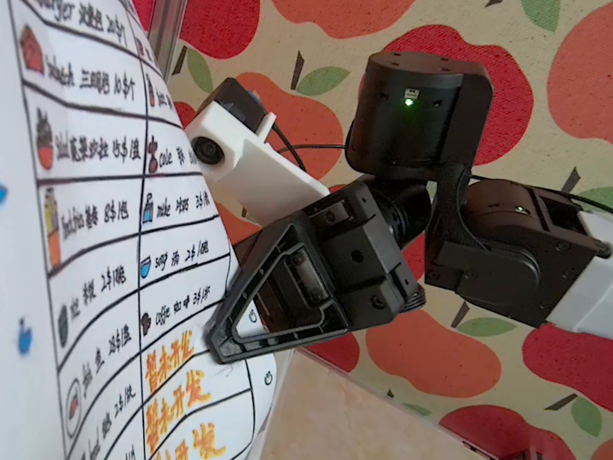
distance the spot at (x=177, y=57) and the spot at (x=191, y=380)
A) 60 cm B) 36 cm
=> A
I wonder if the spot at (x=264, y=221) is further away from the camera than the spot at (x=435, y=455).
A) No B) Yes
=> A
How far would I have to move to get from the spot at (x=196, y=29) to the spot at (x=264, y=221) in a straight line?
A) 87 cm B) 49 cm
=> B
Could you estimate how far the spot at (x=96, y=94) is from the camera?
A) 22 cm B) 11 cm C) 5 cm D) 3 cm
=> B
